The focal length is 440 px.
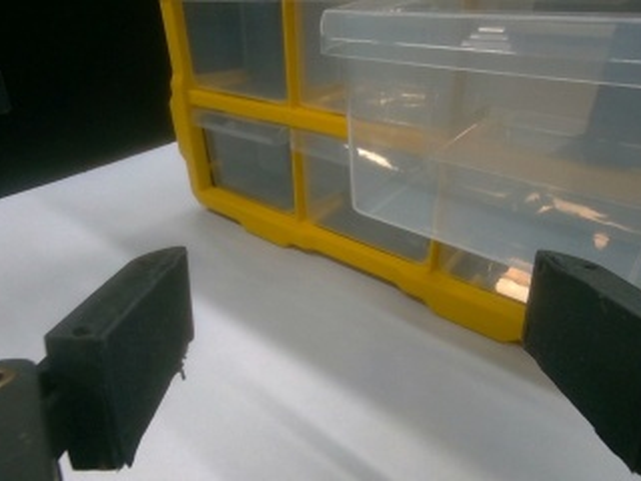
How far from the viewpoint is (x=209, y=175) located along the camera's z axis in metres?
0.423

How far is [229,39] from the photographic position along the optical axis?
0.338 meters

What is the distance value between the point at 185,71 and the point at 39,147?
244 mm

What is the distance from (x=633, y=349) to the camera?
7.1cm

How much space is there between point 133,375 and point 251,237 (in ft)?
1.064

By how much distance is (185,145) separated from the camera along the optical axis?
409mm

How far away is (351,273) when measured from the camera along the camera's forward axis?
0.344 m

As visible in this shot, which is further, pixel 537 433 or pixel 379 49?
pixel 537 433

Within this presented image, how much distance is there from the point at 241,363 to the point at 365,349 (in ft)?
0.253

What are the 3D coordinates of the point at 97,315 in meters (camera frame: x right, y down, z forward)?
(-0.036, 0.012, 0.069)

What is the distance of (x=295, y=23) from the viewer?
288mm

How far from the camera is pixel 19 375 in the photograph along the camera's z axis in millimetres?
61

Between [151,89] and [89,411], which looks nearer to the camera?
[89,411]

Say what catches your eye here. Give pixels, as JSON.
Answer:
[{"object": "drawer", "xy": [535, 129]}]

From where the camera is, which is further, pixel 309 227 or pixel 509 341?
pixel 309 227

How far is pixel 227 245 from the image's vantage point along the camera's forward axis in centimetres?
38.3

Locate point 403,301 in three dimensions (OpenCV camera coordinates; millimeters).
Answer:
(59, 44, 312)
